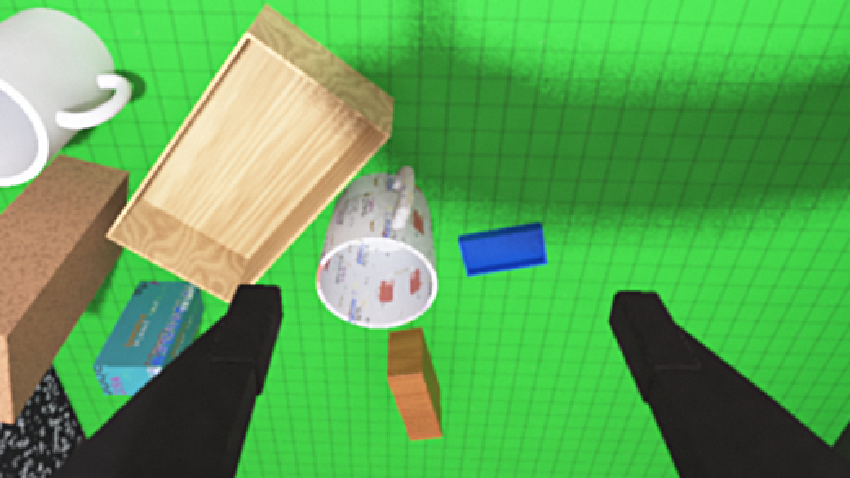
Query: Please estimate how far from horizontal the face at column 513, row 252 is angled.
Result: 1°
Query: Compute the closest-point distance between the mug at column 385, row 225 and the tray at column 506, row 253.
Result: 3.1 centimeters
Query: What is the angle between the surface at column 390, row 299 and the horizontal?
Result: 89°
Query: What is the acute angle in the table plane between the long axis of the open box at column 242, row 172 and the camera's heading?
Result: 41°
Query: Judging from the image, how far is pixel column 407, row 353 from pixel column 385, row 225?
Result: 20.2 centimeters
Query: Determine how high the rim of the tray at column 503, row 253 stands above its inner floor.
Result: 0.8 centimeters
